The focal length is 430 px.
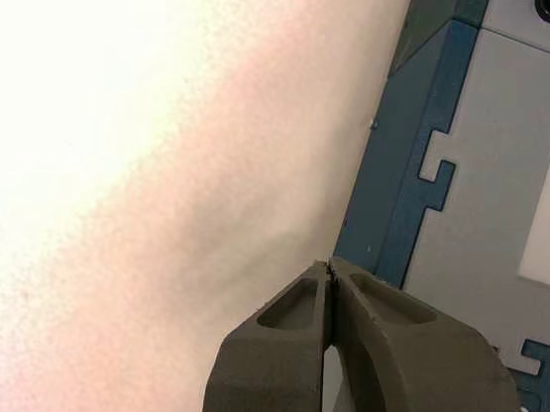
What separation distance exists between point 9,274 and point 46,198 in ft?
0.134

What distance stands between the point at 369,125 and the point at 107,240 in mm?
143

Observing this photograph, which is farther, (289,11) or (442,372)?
(289,11)

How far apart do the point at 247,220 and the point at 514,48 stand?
0.137m

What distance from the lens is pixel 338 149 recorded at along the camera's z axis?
0.218m

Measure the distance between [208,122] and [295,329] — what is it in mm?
149

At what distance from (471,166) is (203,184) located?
12.9 centimetres

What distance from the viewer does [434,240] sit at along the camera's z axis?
13.1 centimetres

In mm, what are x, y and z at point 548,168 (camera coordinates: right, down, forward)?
(87, -12, 130)

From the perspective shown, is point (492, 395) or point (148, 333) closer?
point (492, 395)

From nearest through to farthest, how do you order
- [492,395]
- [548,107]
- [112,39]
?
[492,395] → [548,107] → [112,39]

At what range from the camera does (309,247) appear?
0.716ft

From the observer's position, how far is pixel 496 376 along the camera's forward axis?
2.70 inches

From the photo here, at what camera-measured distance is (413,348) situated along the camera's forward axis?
77mm

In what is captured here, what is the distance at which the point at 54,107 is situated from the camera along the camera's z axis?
21.5 cm

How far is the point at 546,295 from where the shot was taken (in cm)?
12.9

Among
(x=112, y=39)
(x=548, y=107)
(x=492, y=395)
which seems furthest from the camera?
(x=112, y=39)

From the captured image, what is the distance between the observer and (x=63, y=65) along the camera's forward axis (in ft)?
0.705

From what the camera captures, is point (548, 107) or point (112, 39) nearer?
point (548, 107)

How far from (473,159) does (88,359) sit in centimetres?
19.7

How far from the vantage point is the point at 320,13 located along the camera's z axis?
0.218 meters

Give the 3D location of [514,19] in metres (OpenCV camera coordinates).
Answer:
(0.076, -0.060, 0.131)

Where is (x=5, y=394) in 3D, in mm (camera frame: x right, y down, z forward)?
(-130, 92, 215)
